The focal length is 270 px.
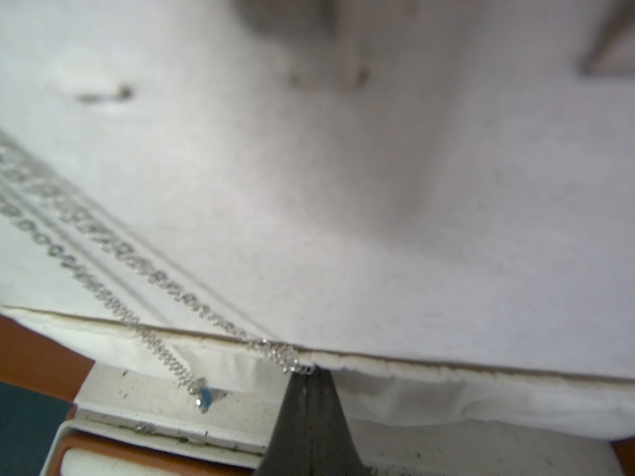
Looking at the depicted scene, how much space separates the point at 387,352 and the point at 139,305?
72 millimetres

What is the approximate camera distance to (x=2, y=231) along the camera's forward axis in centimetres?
5.6

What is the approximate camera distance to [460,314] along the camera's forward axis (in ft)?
0.197

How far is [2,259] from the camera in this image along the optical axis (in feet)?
0.213

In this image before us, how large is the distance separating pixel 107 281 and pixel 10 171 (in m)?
0.032

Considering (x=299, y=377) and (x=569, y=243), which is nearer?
(x=569, y=243)

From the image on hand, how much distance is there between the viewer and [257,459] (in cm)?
10.9

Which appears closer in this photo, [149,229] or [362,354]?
[149,229]

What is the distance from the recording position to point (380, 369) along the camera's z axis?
0.080 m

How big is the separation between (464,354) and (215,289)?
66 millimetres

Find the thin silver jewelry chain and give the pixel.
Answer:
(281, 353)

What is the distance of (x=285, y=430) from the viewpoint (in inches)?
2.71

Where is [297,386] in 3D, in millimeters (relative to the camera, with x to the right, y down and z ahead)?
(-7, 45, 86)

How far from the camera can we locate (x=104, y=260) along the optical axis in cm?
6.0

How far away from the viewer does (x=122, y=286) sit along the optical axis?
6.8cm

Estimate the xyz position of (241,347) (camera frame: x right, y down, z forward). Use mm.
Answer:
(-25, 33, 85)

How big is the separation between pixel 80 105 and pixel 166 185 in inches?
0.61

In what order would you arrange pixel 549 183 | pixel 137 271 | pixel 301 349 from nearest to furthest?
pixel 549 183
pixel 137 271
pixel 301 349
